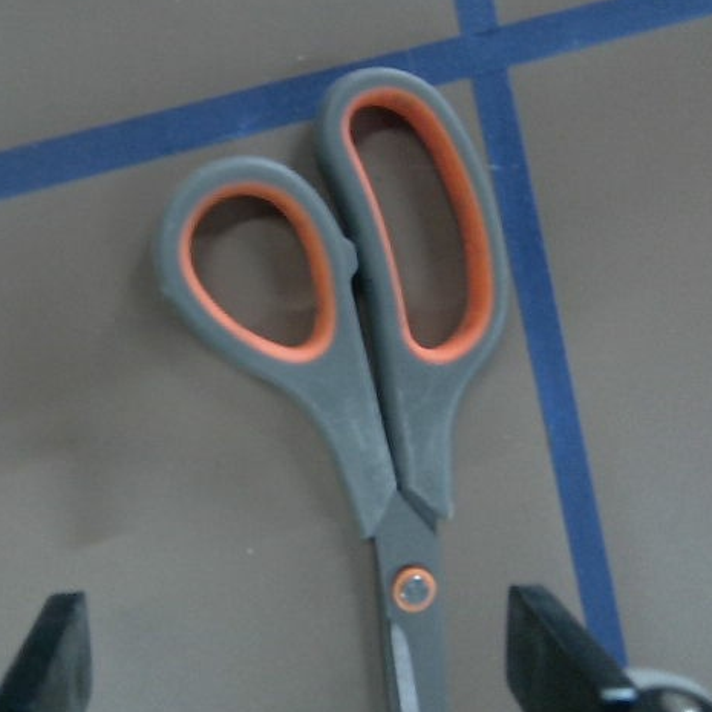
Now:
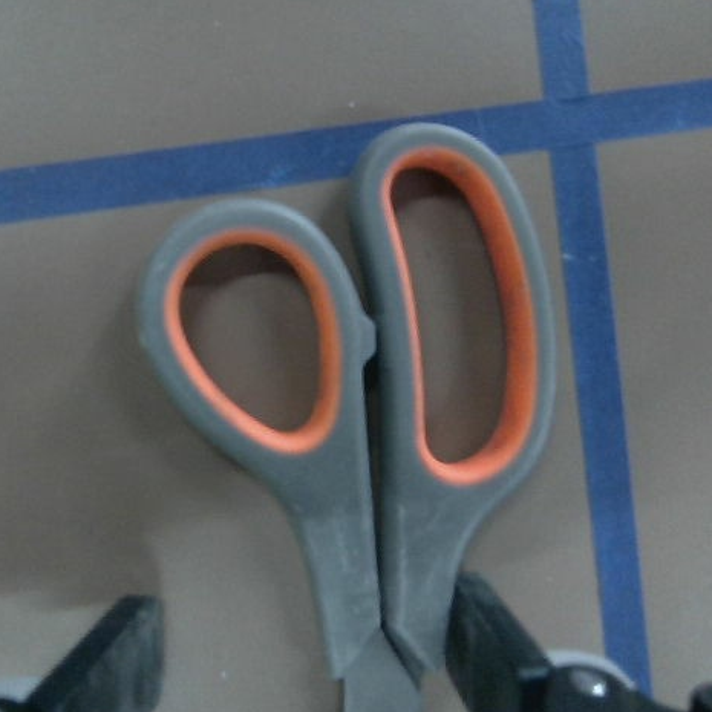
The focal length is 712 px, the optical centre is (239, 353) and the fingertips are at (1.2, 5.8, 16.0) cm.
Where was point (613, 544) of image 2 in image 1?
[555, 402]
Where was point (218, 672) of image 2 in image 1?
[245, 550]
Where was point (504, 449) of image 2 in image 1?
[474, 327]
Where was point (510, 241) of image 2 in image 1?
[455, 159]
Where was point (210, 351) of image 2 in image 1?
[220, 290]
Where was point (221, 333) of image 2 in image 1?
[226, 273]
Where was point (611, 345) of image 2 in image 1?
[537, 237]
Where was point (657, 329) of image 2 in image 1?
[573, 220]
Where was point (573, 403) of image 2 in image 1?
[513, 288]
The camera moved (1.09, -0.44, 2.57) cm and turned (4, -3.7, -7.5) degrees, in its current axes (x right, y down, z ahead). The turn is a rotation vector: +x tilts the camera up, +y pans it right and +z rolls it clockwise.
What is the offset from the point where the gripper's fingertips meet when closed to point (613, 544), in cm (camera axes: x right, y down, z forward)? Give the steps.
Same point in image 1: (555, 402)
Lens distortion: small
With the camera's turn undone = (555, 402) rotated by (-4, 3.7, 7.5) degrees = (602, 500)
Parallax in y = 500 - 544 = -44 px
Pixels from centre = 500 - 353 = 147 px
Depth = (focal length * move down - pixels from centre * move ahead) / parallax = (712 * (-0.44) - 147 * 2.57) / (-44) = (-313.28 - 377.79) / (-44) = -691.07 / (-44) = 15.7 cm
Right of the camera = (x - centre x) * depth / focal length = (613 - 239) * 15.7 / 712 = 8.2 cm
Down from the camera = (y - centre y) * depth / focal length = (544 - 353) * 15.7 / 712 = 4.2 cm
From the fingertips = (right, down, depth) - fingertips = (8.2, 4.2, 15.7) - (1.2, 5.8, 16.0) = (7.0, -1.6, -0.3) cm
Between the fingers? no
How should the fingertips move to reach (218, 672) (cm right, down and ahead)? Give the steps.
Same point in image 1: (245, 550)
Lens distortion: small
With the camera's turn undone = (245, 550) rotated by (-4, 3.7, 7.5) degrees = (262, 607)
Parallax in y = 607 - 672 = -65 px
Pixels from centre = 607 - 353 = 254 px
Depth = (focal length * move down - pixels from centre * move ahead) / parallax = (712 * (-0.44) - 254 * 2.57) / (-65) = (-313.28 - 652.78) / (-65) = -966.06 / (-65) = 14.9 cm
Right of the camera = (x - centre x) * depth / focal length = (218 - 239) * 14.9 / 712 = -0.4 cm
Down from the camera = (y - centre y) * depth / focal length = (672 - 353) * 14.9 / 712 = 6.7 cm
From the fingertips = (right, down, depth) - fingertips = (-0.4, 6.7, 14.9) - (1.2, 5.8, 16.0) = (-1.6, 0.9, -1.1) cm
Between the fingers? yes
